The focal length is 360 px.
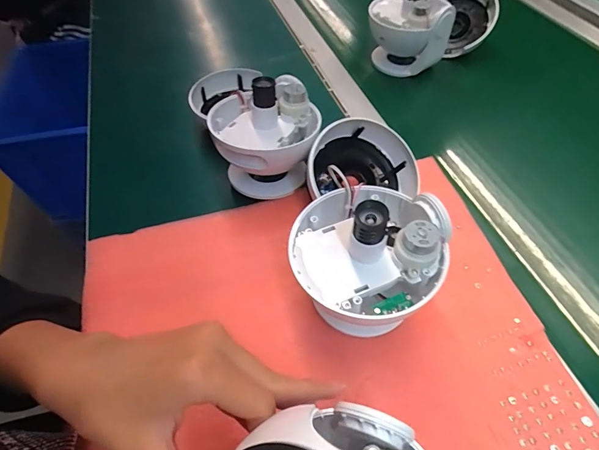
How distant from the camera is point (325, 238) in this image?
290mm

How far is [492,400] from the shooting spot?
10.92 inches

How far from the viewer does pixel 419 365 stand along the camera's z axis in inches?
11.54

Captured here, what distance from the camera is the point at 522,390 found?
0.280 m

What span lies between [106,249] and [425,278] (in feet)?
1.058

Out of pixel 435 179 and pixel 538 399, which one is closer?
pixel 538 399

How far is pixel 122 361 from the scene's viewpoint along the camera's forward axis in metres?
0.179

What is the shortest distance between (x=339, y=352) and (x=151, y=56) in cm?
62.6

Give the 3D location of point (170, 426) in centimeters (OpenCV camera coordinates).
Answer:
(-5.8, 9.1, 16.2)

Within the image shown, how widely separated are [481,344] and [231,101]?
0.350 metres

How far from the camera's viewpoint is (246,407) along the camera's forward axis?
6.74 inches

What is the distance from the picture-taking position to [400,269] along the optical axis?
0.267 meters

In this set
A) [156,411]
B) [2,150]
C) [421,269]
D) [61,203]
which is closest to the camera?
[156,411]

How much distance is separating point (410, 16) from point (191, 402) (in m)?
0.525

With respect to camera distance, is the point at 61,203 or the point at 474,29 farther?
the point at 61,203

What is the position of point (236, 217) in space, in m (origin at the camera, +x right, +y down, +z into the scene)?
(-0.068, -0.008, 0.388)

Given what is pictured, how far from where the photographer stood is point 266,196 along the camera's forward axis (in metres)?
0.405

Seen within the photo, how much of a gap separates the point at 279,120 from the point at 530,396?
0.336m

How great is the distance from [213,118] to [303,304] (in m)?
0.210

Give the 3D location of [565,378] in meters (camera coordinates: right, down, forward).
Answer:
(0.211, 0.122, 0.285)

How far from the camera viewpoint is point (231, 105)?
1.324 ft

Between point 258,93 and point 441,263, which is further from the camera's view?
point 258,93

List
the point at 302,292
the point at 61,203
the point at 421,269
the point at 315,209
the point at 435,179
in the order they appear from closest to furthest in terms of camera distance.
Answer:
the point at 421,269
the point at 315,209
the point at 302,292
the point at 435,179
the point at 61,203
